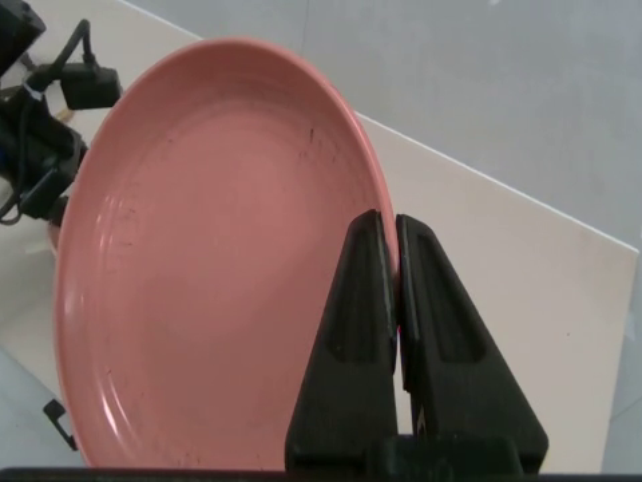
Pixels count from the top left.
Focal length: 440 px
**Question:** Tell me if the pink plate near (x=210, y=268) is nearer to the camera than 40 centimeters.
**Answer:** yes

**Question:** What's the distance to the surface at (x=185, y=24) from the camera position? [centimetres] Leave out the unit.
**Answer:** 91.4

**Question:** Could you estimate how far the surface at (x=570, y=70) is from the camera? [centimetres] Leave out the unit.
**Answer:** 54.1

**Question:** what depth is the surface at (x=484, y=201) at
[centimetres] Leave out the unit.
**Answer:** 67.7

